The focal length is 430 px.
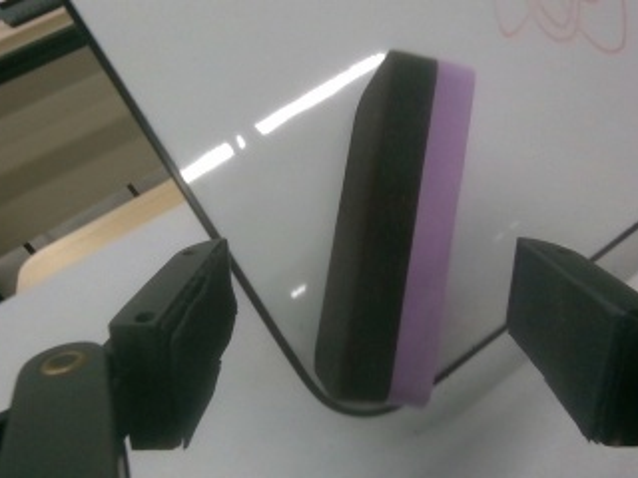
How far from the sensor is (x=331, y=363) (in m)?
0.136

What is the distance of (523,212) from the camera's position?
0.187 m

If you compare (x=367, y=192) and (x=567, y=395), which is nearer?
(x=567, y=395)

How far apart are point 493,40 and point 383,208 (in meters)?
0.116

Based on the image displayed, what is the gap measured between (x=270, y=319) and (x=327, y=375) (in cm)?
3.9

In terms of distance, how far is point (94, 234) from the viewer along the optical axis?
419 mm

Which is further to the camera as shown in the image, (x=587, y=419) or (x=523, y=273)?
(x=523, y=273)

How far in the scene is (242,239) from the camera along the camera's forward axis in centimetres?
16.6

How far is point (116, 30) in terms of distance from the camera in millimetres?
163

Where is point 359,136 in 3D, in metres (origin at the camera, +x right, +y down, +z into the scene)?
(0.015, -0.037, 0.156)

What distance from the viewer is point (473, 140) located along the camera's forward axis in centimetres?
18.5

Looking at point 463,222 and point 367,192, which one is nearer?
point 367,192

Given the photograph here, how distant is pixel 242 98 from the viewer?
170mm

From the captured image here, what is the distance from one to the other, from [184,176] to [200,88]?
0.035 meters

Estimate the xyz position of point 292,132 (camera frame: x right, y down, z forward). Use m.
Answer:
(-0.011, -0.042, 0.173)

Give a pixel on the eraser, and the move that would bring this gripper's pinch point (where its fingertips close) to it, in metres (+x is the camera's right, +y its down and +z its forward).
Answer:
(399, 230), offset (0.012, -0.010, 0.015)

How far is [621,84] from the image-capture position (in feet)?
0.653

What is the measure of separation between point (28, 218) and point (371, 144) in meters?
1.227
